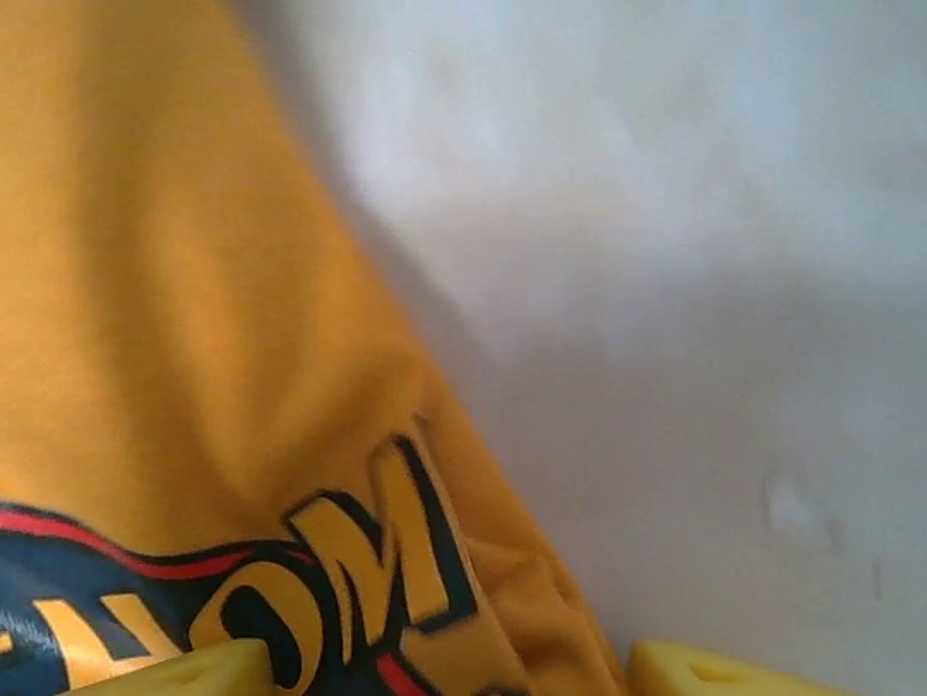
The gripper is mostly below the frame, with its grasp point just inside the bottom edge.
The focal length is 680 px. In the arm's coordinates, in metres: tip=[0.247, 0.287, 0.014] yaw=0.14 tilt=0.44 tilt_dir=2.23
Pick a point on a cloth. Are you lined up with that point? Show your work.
Cloth: at (180, 429)
Spot straight below the gripper: (450, 673)
Error right in the image ≈ -0.038 m
Error up in the image ≈ 0.034 m
Image right, in the arm's axes = (cos(yaw), sin(yaw)) = (cos(0.14), sin(0.14)) = (0.990, 0.140)
Image up, in the arm's axes = (-sin(yaw), cos(yaw)) = (-0.140, 0.990)
Move = error right · image right + error up · image up = -0.038 · (0.990, 0.140) + 0.034 · (-0.140, 0.990) = (-0.042, 0.028) m
New position = tip + move = (0.247, 0.287) + (-0.042, 0.028) = (0.205, 0.315) m
Distance to move = √((-0.042)² + 0.028²) = 0.050 m
Lined up (within 0.02 m)? 0.050 ≥ 0.02, so no
